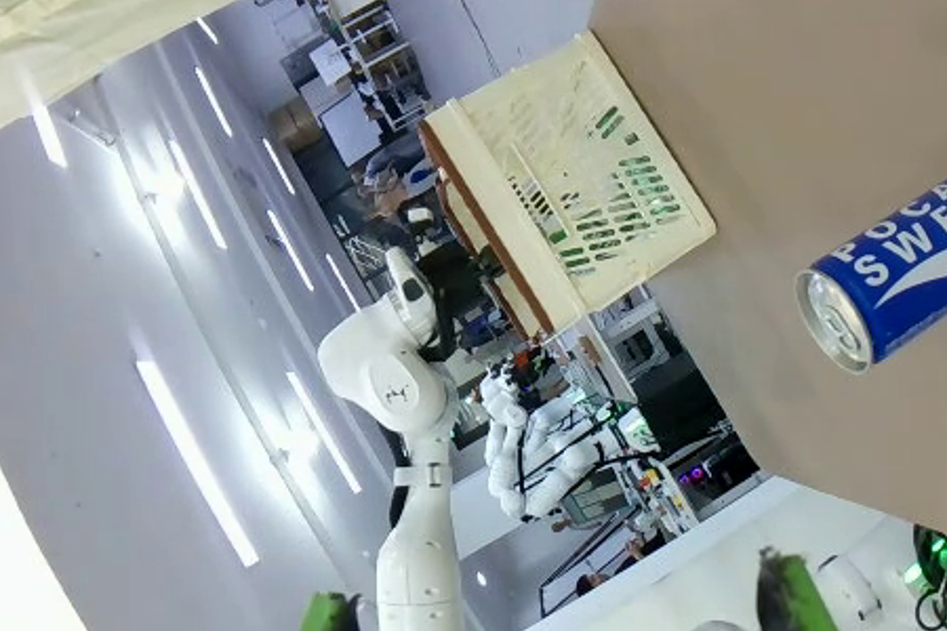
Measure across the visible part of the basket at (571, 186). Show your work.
Physical size ~ 24.9 cm
Opposite edges: (496, 80), (626, 289)
Size in the image = sqrt((626 - 496)**2 + (289 - 80)**2) = 246 px
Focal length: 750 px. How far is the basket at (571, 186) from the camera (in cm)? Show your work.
Depth = focal length * physical size / size in the image = 750 * 24.9 / 246 = 75.9 cm
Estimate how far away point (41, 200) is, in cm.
279.5
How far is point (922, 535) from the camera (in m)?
0.878
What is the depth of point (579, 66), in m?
0.725
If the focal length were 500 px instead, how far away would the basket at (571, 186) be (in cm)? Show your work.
Depth = focal length * physical size / size in the image = 500 * 24.9 / 246 = 50.6 cm
